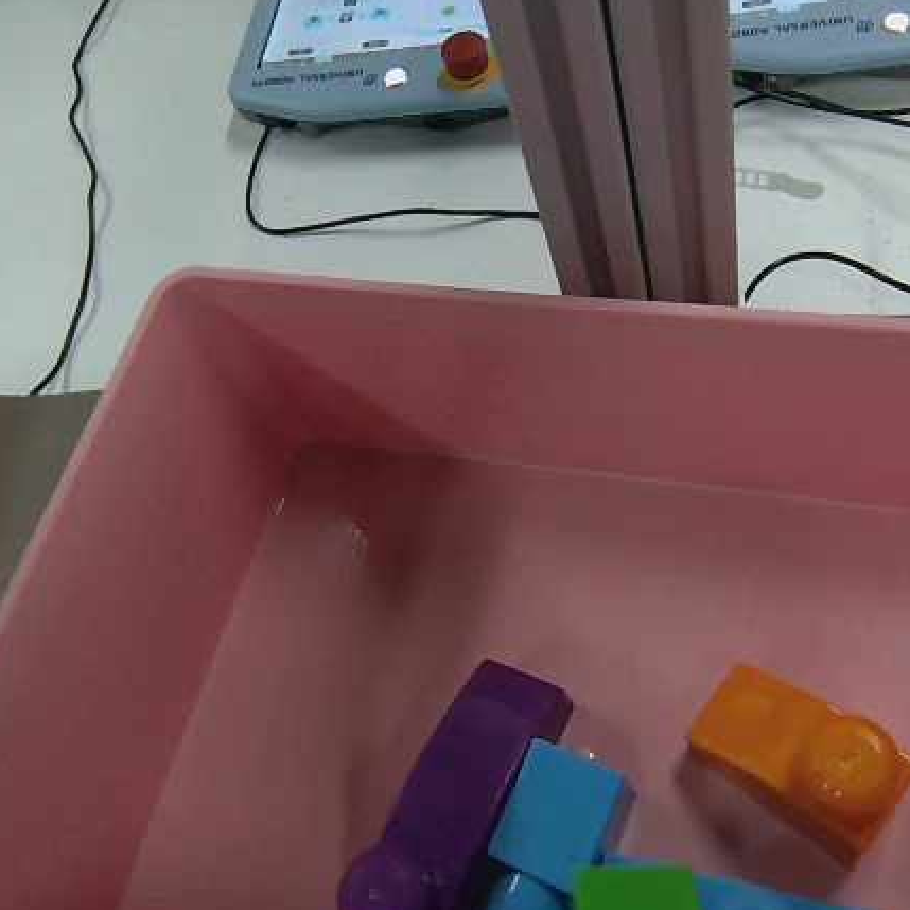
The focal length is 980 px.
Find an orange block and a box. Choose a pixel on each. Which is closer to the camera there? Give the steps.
Orange block: at (813, 762), depth ≈ 27.1 cm
Box: at (340, 493), depth ≈ 40.3 cm
Compare the depths: 27.1 < 40.3
Answer: orange block
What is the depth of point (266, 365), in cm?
37.4
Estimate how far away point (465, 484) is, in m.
0.39
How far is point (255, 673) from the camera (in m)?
0.37
